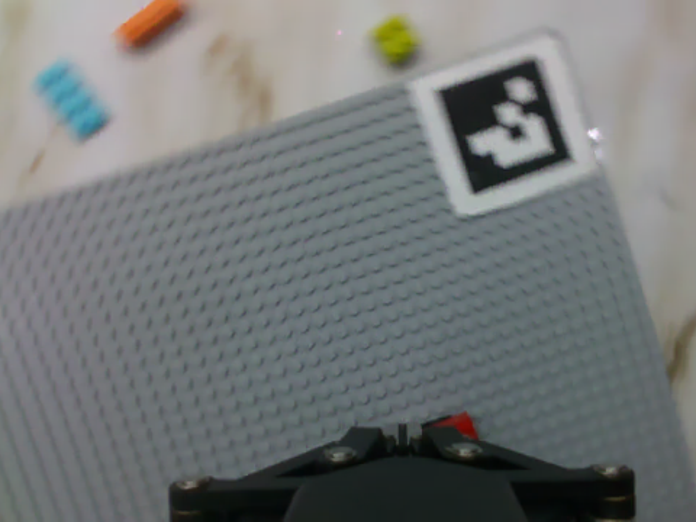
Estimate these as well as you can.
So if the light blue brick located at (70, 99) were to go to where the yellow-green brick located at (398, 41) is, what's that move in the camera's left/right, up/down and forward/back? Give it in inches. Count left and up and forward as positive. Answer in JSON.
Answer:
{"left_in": -5.5, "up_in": 1.1, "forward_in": 0.2}
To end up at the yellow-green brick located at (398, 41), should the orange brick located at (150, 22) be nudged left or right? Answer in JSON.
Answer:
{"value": "right"}
